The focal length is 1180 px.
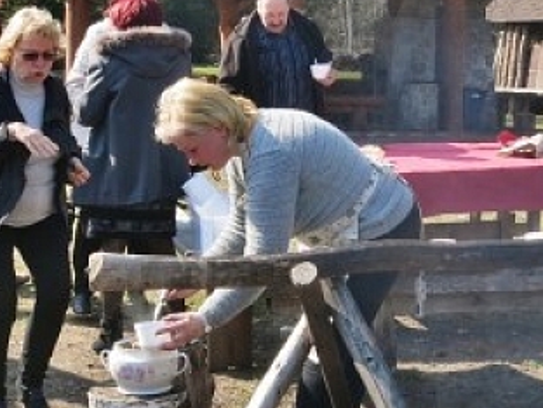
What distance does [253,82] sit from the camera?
6.55m

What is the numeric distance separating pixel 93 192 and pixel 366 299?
1.95 m

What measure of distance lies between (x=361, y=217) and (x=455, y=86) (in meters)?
11.2

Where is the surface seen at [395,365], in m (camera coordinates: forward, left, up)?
(5.97, -0.61, -0.80)

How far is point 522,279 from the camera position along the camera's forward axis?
18.6 feet

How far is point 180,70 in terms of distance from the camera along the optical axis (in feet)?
18.7

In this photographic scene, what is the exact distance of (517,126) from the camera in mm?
17471

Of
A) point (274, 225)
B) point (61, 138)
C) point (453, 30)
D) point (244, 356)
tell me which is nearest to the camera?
point (274, 225)

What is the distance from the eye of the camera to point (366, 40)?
125ft

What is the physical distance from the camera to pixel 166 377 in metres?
3.96

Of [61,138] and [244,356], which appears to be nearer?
[61,138]

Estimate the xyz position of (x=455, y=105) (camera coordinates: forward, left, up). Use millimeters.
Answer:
(14881, -2225, 1204)

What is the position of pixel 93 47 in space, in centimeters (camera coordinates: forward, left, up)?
(586, 89, 78)

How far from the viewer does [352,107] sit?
1553 centimetres

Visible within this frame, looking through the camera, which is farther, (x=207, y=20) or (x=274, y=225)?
(x=207, y=20)

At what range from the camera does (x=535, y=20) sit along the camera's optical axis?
27.0m

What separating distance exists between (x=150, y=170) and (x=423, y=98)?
10.2 meters

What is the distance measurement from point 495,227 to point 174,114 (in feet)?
18.0

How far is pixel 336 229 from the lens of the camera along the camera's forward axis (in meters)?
3.91

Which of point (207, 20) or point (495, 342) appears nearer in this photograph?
point (495, 342)

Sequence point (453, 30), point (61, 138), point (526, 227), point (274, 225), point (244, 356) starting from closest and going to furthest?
point (274, 225)
point (61, 138)
point (244, 356)
point (526, 227)
point (453, 30)

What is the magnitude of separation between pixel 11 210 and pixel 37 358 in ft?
2.32

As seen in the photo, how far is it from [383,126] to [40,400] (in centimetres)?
1112
